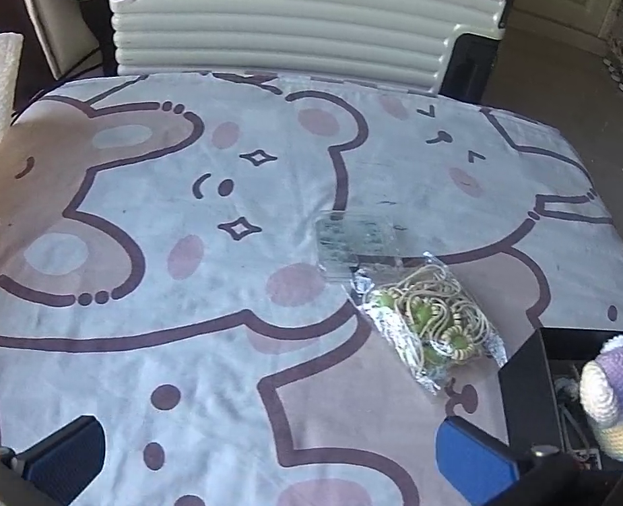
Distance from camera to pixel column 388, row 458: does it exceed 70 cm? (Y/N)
N
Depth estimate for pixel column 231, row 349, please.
35.5 cm
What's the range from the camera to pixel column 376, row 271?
40.3 cm
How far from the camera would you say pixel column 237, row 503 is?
28.5 cm
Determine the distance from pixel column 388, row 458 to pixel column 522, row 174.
37.5 cm
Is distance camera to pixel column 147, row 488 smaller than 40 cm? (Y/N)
Y
